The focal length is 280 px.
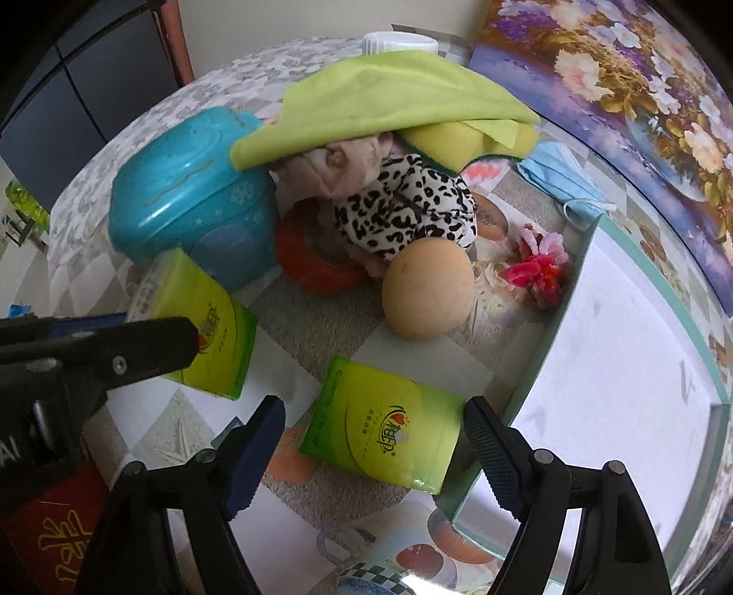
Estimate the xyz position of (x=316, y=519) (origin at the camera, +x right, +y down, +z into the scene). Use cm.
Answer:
(-2.7, 9.8, 11.3)

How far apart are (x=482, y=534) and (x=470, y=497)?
0.03 metres

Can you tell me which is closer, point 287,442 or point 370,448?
point 370,448

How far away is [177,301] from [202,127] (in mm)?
82

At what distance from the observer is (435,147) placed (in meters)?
0.12

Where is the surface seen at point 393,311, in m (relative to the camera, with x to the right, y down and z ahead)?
(0.010, -0.005, 0.128)

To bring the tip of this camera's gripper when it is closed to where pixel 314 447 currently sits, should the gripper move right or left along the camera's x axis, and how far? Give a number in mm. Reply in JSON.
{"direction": "left", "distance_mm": 25}

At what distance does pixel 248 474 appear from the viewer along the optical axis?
72 mm

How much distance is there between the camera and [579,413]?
12.8 cm

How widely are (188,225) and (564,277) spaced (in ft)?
0.65

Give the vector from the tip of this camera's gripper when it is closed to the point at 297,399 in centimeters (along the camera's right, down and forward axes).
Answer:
(-3.9, 0.3, 0.6)

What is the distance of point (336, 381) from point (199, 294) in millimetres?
67

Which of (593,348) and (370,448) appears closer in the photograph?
(370,448)

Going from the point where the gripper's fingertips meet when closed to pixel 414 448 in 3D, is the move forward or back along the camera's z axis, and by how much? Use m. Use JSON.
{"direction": "back", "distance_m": 0.023}

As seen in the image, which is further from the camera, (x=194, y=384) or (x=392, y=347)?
(x=392, y=347)

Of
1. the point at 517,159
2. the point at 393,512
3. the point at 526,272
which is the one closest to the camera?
the point at 393,512

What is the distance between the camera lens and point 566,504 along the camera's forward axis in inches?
1.83

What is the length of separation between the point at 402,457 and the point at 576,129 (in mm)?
425

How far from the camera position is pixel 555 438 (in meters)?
0.12

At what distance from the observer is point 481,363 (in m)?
0.14

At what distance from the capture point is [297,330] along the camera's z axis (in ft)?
0.48

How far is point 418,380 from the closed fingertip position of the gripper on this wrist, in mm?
26

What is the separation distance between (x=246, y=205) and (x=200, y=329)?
2.16 inches

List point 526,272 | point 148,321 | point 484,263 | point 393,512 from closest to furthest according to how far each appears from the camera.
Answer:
point 148,321
point 393,512
point 526,272
point 484,263

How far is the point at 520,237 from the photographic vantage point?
0.16 m

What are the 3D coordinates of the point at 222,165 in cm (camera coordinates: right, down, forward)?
(-5.5, -5.8, 8.1)

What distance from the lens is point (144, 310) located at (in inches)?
3.02
